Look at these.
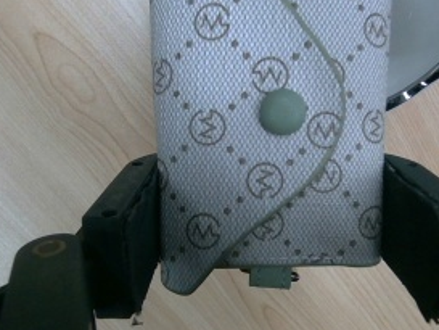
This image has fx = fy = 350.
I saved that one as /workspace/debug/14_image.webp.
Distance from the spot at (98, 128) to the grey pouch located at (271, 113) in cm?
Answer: 14.9 centimeters
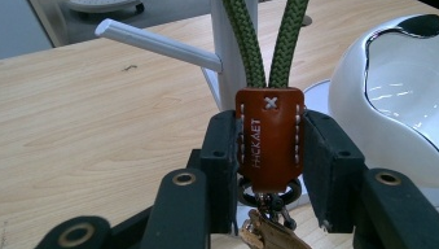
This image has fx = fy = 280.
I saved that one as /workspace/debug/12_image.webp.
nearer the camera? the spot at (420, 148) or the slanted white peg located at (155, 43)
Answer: the slanted white peg located at (155, 43)
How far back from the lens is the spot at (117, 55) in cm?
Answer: 39.7 centimeters
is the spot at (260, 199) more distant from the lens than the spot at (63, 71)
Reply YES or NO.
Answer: NO
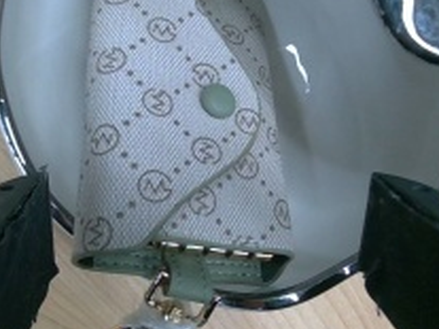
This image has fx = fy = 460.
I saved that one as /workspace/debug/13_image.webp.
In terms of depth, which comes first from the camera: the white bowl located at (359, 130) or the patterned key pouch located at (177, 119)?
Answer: the patterned key pouch
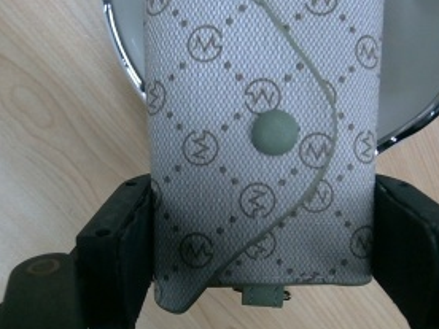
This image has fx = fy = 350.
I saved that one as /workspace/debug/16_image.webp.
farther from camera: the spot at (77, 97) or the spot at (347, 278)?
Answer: the spot at (77, 97)
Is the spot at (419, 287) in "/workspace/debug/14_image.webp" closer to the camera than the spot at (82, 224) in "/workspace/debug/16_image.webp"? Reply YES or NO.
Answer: YES
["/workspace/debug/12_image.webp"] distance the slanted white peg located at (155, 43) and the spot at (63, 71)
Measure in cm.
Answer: 31.5 centimeters
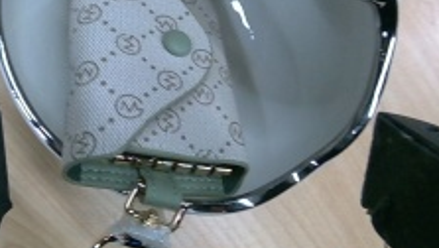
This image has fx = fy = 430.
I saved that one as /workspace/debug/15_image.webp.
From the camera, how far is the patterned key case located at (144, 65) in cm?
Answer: 13.6 centimeters
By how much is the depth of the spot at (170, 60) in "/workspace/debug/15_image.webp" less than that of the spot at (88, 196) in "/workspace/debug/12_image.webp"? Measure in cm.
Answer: 10.3 centimeters
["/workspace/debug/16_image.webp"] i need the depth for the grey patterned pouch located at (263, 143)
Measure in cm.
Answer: 8.0 centimeters
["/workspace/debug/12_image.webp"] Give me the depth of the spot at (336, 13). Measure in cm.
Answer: 45.7 centimeters
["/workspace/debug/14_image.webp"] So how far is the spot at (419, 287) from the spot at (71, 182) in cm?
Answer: 18.5 centimeters
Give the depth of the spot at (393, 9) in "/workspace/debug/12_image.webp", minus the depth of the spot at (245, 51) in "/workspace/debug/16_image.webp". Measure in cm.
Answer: 38.1 centimeters
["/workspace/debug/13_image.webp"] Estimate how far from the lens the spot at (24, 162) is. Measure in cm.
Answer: 11.7 centimeters
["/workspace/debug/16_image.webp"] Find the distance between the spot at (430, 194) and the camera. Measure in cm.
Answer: 24.6 centimeters
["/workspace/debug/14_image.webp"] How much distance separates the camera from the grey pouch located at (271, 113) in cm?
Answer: 7.8 centimeters
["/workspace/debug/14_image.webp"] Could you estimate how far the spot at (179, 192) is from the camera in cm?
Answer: 8.5 centimeters
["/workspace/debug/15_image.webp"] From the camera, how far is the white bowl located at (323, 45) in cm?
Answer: 16.1 centimeters
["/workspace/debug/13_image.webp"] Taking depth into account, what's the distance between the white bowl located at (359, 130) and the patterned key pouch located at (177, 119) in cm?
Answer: 6.3 centimeters
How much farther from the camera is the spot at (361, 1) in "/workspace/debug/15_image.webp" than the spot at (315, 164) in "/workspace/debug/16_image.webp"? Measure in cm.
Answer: 5.6 centimeters
